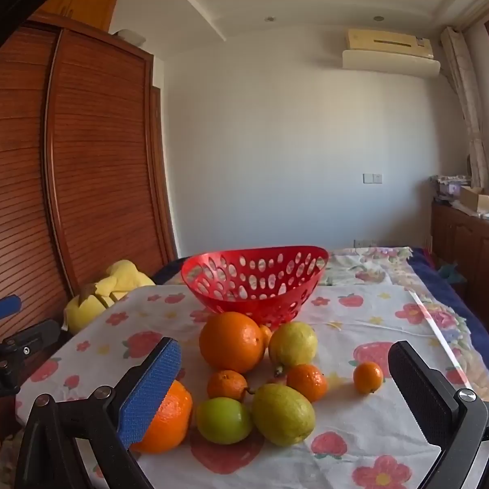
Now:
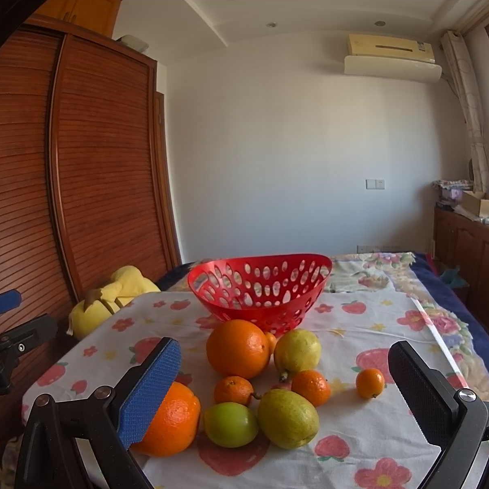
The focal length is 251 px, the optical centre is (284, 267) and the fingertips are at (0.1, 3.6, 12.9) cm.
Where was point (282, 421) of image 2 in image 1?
[277, 417]
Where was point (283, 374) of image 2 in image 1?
[279, 368]
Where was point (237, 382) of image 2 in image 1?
[230, 376]
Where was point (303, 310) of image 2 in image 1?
[299, 303]
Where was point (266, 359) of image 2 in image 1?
[261, 352]
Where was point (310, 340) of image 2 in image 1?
[306, 333]
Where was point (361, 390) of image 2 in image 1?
[359, 385]
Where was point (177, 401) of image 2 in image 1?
[168, 396]
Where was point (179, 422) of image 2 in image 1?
[170, 417]
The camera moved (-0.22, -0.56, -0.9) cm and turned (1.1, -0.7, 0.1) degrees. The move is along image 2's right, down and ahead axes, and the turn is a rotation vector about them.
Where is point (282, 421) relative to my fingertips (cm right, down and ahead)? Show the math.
Same point in image 1: (277, 417)
Lens distortion: too large to triangulate
Depth by eye ≈ 19.5 cm
Right of the camera ≈ -0.2 cm
Down from the camera ≈ 13.8 cm
From the fingertips = (right, down, depth) − fingertips = (-0.2, 13.8, 19.5) − (0.1, 3.6, 12.9) = (-0.3, 10.2, 6.6) cm
Would closing now pinch that exact spot? no
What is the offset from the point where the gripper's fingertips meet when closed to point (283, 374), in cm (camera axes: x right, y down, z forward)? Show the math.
Same point in image 1: (279, 368)
Lens distortion: small
Corrected for the turn = (279, 368) rotated by (-1.1, 0.7, -0.1) degrees = (282, 374)
Shift in x = 282 − 283 = -1 px, too small to triangulate
Depth by eye ≈ 28.3 cm
Right of the camera ≈ -0.1 cm
Down from the camera ≈ 12.9 cm
From the fingertips = (right, down, depth) − fingertips = (-0.1, 12.9, 28.3) − (0.1, 3.6, 12.9) = (-0.2, 9.3, 15.4) cm
Would closing now pinch that exact spot? no
